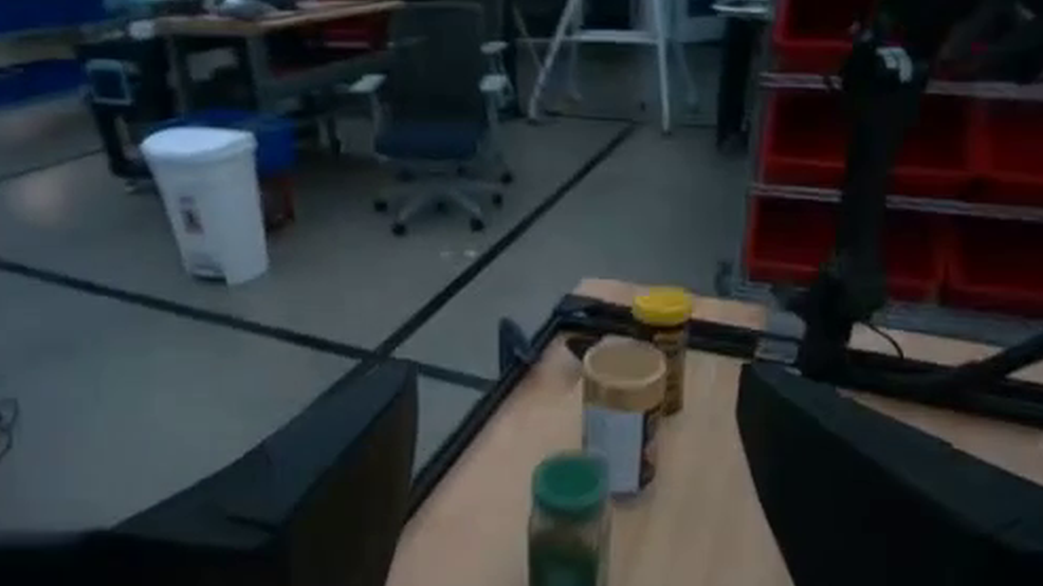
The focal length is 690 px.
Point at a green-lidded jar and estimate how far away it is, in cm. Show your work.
Position in the image: (568, 521)
Edge pixels: (529, 541), (608, 541)
Span in pixels = 608 - 529 = 79 px
Physical span: about 4.5 cm
Distance from the camera = focal length * physical span / span in pixels = 690 * 4.5 / 79 = 39.3 cm
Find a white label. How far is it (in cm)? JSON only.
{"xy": [614, 428], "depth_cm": 48.0}
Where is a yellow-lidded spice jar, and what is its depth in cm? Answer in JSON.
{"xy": [663, 305], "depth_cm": 57.5}
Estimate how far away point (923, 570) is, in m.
0.066
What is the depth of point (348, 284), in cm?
284.5
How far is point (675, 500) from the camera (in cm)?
52.7
